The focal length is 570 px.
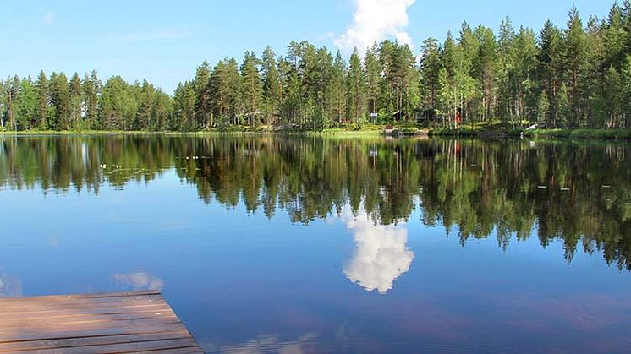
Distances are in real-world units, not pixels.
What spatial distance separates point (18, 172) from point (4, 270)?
82.4 ft

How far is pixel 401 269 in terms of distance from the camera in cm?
1226

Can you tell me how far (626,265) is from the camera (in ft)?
41.7

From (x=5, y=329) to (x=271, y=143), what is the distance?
71375 mm

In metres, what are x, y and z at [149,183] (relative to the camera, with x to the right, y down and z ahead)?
(-8.58, 0.35, 29.23)

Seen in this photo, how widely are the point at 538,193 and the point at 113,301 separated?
2000cm

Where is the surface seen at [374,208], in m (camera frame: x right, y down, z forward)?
(2.15, 1.14, 20.67)

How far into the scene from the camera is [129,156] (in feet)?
168

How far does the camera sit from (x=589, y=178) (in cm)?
2938

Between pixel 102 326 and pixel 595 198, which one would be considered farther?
pixel 595 198

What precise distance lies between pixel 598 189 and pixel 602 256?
13054 millimetres

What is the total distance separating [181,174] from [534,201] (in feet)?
67.2

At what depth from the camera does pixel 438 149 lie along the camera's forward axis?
58875 millimetres

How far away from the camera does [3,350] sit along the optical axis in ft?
22.5

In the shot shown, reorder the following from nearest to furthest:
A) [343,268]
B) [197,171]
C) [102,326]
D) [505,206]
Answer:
1. [102,326]
2. [343,268]
3. [505,206]
4. [197,171]

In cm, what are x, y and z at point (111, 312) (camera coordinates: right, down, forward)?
(-302, 200, 838)

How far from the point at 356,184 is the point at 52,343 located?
2150cm

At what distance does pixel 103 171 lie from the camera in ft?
117

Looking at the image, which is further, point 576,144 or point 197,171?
point 576,144

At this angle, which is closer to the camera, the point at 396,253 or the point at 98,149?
the point at 396,253

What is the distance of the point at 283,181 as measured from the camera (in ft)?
96.2

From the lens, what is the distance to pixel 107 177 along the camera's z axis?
3169 cm

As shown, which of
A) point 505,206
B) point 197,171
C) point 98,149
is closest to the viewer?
point 505,206
